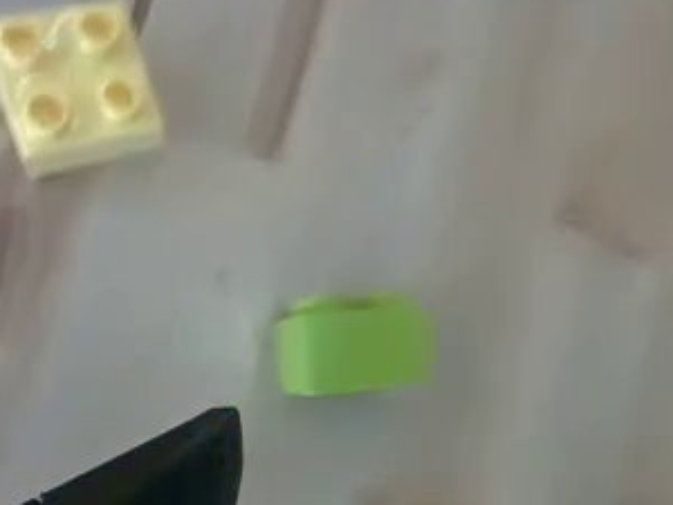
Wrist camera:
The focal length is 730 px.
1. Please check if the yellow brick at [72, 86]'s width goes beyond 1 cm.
yes
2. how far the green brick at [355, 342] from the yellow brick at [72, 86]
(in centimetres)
8.6 cm
